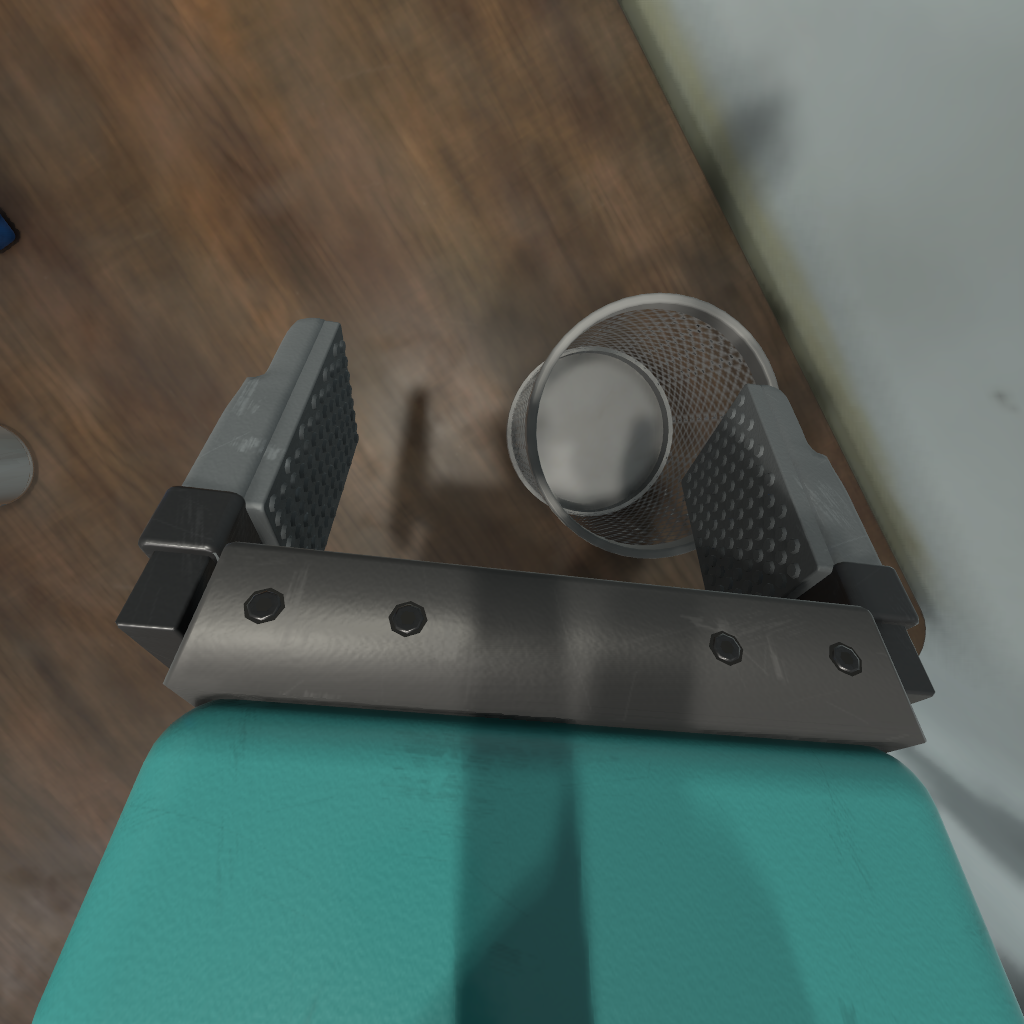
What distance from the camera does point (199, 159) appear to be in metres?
0.218

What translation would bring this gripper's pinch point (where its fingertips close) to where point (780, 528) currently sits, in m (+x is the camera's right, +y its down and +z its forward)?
(0.047, 0.029, -0.030)

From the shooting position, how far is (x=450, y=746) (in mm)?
55

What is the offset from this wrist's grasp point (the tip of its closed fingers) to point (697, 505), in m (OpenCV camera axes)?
(0.044, 0.024, 0.006)

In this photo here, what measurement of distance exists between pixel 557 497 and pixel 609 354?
0.074 m

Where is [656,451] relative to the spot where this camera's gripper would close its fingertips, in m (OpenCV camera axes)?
(0.067, -0.005, 0.122)

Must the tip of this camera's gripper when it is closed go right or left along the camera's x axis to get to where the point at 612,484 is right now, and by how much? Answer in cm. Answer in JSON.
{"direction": "right", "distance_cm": 4.5}

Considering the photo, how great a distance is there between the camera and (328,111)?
8.62 inches

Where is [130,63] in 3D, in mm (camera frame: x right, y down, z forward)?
(-164, -192, 210)

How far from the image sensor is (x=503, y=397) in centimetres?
24.3

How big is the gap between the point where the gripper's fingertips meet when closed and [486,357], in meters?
0.123

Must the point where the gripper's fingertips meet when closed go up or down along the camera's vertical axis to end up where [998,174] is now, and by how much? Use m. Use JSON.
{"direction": "up", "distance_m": 0.072}

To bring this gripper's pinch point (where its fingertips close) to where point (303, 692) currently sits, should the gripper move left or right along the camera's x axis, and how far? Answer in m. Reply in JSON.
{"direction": "left", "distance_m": 0.030}

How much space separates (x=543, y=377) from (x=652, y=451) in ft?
0.395

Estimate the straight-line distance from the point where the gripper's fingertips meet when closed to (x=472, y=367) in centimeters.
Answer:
12.3

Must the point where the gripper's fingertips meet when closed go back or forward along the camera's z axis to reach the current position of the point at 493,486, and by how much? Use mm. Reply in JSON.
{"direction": "forward", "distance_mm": 121}

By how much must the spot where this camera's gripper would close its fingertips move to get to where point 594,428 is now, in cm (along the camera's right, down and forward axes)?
(3.5, -1.6, 11.8)

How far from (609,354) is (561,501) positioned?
7.6cm

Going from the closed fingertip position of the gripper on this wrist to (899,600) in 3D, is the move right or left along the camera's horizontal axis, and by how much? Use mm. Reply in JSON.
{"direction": "right", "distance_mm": 59}

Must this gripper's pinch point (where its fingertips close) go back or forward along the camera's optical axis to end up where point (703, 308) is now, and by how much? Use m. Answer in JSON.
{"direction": "forward", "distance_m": 0.020}
